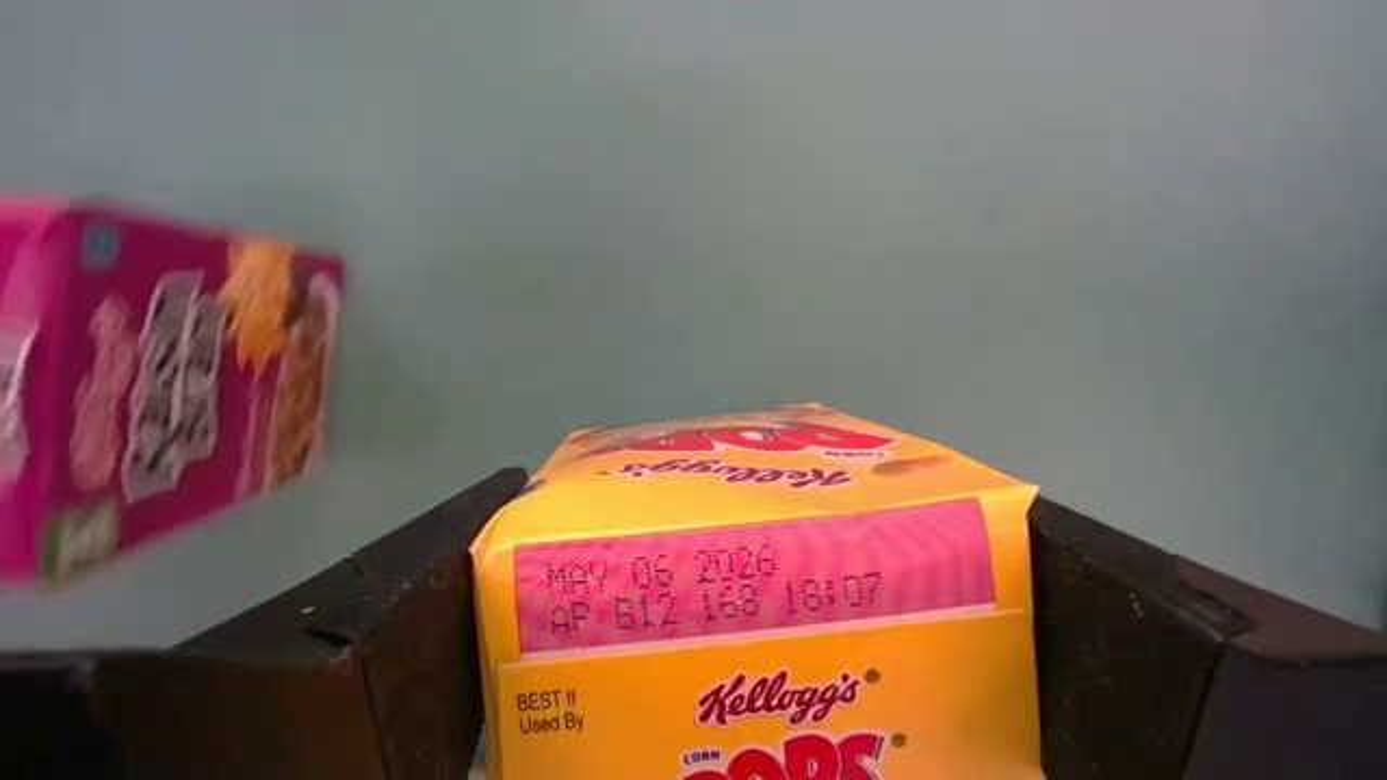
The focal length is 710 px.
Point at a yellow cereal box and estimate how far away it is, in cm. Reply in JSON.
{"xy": [753, 570], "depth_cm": 8.1}
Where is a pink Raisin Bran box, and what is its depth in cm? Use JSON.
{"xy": [170, 317], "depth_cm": 16.0}
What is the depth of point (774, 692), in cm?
8.1
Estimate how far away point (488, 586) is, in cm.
7.9
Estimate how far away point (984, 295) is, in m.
0.269
